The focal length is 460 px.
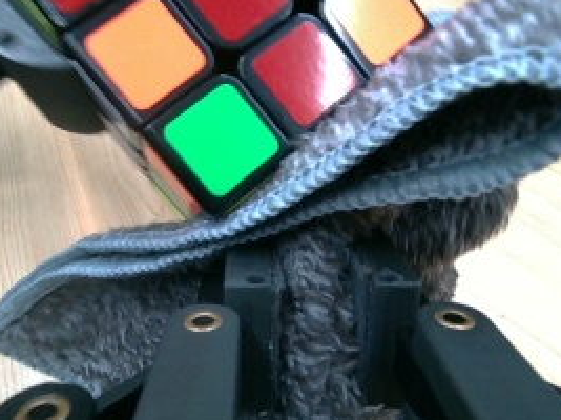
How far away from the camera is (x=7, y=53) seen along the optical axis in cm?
7.4

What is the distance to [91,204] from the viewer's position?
0.837 feet

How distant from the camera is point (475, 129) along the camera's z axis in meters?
0.079

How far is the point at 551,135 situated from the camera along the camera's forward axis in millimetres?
73

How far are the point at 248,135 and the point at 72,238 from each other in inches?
6.80

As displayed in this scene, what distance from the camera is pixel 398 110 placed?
0.073 m

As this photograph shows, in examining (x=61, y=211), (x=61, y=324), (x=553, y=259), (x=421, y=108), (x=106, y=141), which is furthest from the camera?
(x=106, y=141)

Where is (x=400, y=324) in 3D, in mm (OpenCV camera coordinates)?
(20, 19, 76)

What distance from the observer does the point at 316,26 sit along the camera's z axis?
3.75 inches

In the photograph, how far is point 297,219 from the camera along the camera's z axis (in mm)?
85

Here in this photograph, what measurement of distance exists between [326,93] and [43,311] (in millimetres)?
75

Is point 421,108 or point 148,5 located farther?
point 148,5

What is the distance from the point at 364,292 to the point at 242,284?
0.068 ft

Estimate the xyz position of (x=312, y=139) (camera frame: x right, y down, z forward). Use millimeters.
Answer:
(6, -13, 88)

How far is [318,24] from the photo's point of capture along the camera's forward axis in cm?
9.5

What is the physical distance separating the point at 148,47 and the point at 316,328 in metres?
0.071

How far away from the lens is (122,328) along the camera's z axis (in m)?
0.097

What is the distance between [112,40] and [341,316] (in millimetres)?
76

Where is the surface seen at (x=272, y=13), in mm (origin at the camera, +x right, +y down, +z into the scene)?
(-2, -46, 107)

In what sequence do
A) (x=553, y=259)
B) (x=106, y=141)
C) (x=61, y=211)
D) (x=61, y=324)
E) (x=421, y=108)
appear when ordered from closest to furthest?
(x=421, y=108) → (x=61, y=324) → (x=553, y=259) → (x=61, y=211) → (x=106, y=141)

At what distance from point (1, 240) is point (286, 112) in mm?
211

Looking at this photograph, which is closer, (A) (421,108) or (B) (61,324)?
(A) (421,108)

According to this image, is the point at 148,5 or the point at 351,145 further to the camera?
the point at 148,5
